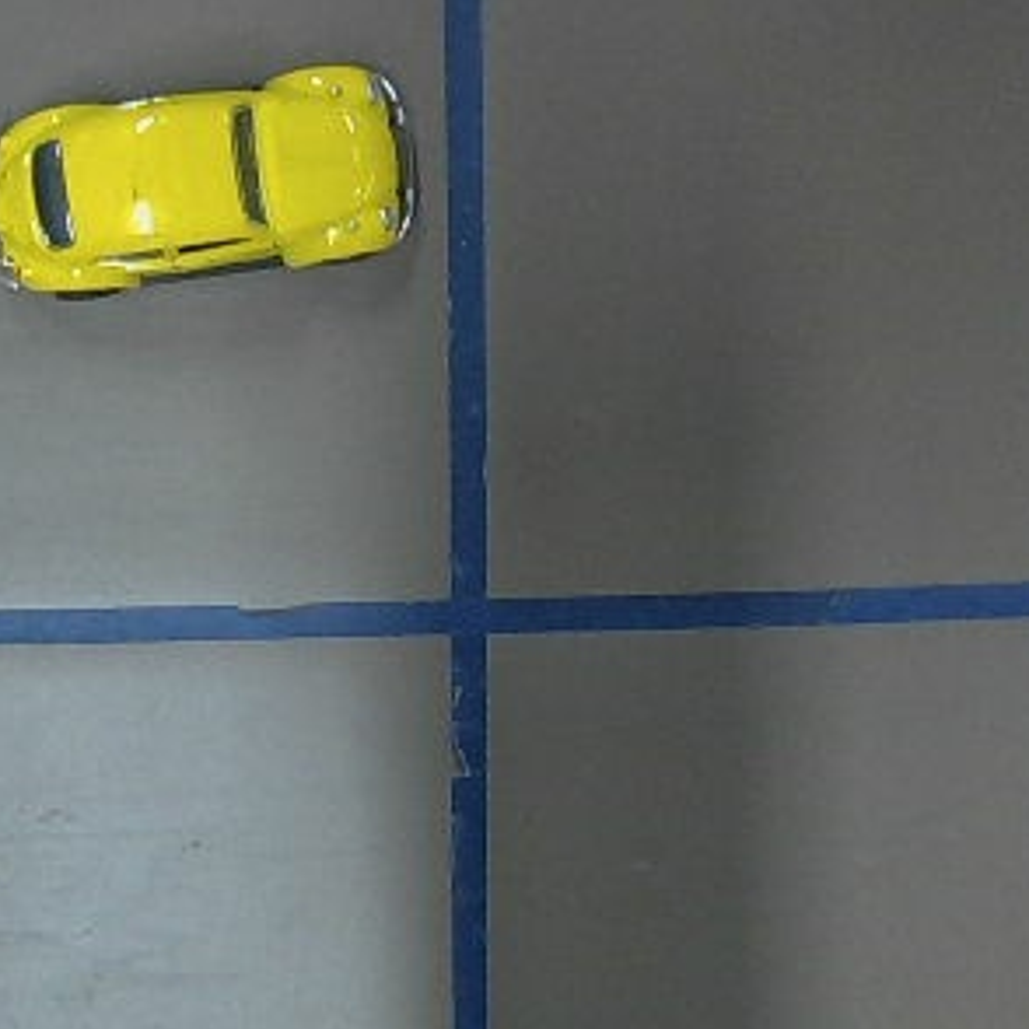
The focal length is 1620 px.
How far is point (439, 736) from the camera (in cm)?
46.2
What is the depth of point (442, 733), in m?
0.462
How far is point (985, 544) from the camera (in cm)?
45.0
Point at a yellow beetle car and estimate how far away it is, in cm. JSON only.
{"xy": [288, 173], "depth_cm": 40.8}
